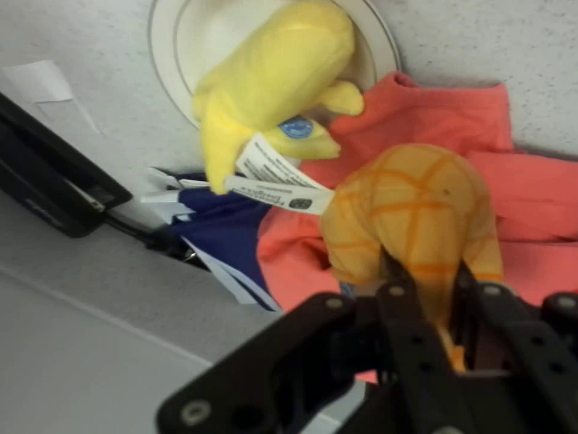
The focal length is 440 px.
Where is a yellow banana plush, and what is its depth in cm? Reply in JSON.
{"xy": [283, 67], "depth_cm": 21.9}
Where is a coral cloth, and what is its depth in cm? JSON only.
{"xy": [548, 199], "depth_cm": 28.7}
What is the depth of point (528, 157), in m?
0.277
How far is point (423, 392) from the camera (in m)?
0.080
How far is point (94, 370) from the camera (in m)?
0.407
